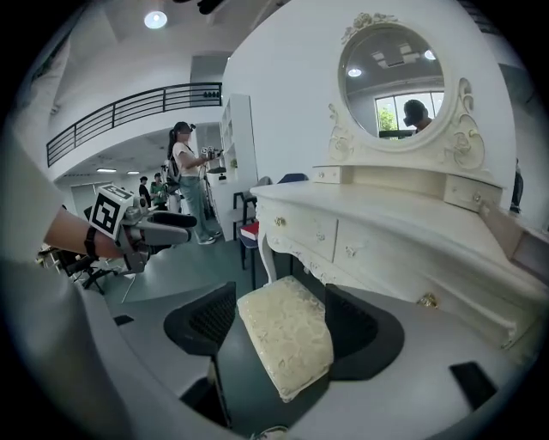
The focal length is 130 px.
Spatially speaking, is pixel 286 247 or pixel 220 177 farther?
pixel 220 177

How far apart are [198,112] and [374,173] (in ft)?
11.459

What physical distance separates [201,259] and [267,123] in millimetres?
1606

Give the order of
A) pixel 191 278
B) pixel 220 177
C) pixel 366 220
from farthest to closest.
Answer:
pixel 220 177 → pixel 191 278 → pixel 366 220

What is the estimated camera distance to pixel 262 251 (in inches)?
27.52

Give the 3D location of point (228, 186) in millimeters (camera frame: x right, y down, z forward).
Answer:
(-597, -385, 1463)

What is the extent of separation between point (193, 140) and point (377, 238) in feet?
11.550

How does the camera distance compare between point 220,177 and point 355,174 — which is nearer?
point 355,174

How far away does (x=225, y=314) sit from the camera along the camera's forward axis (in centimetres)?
7.0

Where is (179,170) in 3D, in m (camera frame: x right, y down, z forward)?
(-1.060, -0.521, 1.139)

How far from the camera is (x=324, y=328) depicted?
0.287 meters

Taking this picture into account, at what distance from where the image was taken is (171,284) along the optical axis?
0.980 m

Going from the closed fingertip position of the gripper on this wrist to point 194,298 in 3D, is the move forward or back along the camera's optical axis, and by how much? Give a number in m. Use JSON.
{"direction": "back", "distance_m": 0.050}

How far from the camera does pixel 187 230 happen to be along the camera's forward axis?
19.6 cm

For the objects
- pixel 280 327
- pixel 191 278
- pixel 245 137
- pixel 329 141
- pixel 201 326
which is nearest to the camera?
pixel 201 326

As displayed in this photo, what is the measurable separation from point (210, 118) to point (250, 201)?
8.939ft

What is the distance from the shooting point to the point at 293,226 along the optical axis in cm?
37.9

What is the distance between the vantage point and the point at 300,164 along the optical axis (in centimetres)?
83.2

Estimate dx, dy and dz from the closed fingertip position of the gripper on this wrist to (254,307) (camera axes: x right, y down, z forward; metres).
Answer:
(-0.075, 0.244, 0.277)

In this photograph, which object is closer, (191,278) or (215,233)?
(191,278)

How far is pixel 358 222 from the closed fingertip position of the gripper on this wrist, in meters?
0.176

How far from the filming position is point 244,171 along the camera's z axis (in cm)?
148.7

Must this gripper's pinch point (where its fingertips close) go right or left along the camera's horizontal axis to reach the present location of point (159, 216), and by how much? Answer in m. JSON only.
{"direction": "left", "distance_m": 0.255}

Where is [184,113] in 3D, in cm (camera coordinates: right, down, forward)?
(-204.5, -229.5, 193.7)

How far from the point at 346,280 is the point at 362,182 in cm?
42.6

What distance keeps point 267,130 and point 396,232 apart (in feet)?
4.226

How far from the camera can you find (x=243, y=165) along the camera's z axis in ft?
4.788
